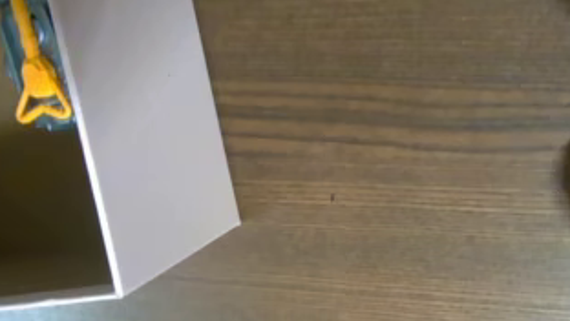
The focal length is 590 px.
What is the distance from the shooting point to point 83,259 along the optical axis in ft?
0.998

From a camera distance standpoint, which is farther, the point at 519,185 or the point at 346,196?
the point at 346,196

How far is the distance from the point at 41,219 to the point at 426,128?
0.722 ft

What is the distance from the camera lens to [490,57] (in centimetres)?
25.4

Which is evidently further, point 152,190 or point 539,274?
point 539,274

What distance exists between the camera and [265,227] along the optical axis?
0.302m

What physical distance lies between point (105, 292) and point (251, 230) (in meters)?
0.105

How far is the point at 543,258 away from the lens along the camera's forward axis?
0.260 meters

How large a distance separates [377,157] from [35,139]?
0.189m

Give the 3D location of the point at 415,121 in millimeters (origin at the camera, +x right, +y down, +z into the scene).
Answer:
(61, -18, 269)

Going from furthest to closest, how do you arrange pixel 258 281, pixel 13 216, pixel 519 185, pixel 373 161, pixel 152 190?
pixel 13 216
pixel 258 281
pixel 373 161
pixel 519 185
pixel 152 190

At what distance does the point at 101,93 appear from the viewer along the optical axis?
21.4cm

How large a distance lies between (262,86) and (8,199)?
6.58 inches

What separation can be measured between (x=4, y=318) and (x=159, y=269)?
191 millimetres

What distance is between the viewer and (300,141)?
0.948ft

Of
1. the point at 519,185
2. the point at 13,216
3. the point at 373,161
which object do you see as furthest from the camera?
the point at 13,216

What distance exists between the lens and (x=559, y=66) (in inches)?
9.66

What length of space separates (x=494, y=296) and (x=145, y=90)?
0.181m

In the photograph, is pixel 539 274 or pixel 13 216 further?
pixel 13 216

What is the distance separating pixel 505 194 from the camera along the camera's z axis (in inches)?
10.27

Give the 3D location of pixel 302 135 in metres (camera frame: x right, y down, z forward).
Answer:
(0.009, -0.012, 0.288)

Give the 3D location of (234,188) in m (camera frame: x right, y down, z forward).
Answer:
(-0.025, 0.014, 0.304)

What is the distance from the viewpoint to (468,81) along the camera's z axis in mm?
259
